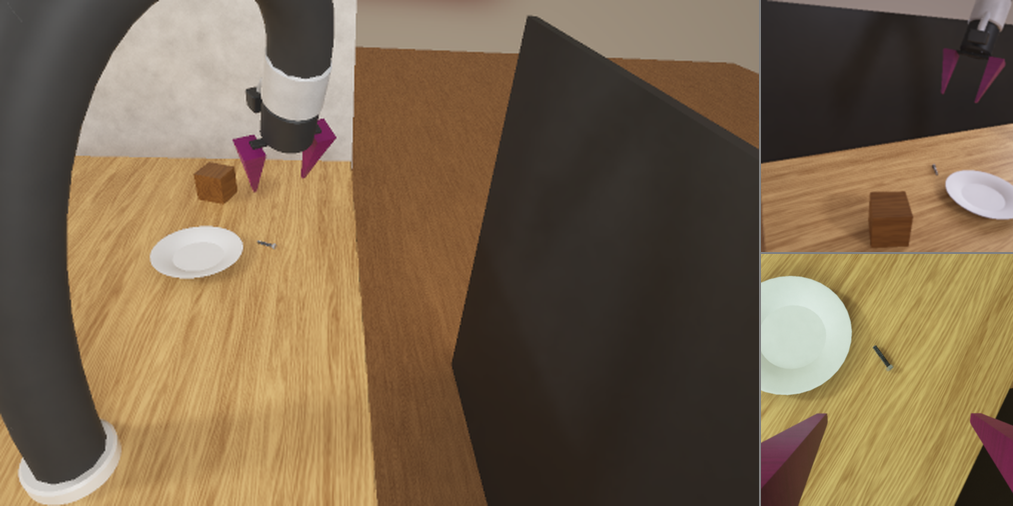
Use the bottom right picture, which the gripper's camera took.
### For the fingers to point straight at the plate at pixel (788,335), how much horizontal and vertical travel is needed? Roughly is fine.
left: 12 cm and up: 3 cm

### how far do I still have to push forward to be even with the bolt at pixel (883,358)
Roughly is fine.
16 cm

### So how far away from us is the plate at pixel (788,335) in this picture? Roughly is fine.
27 cm

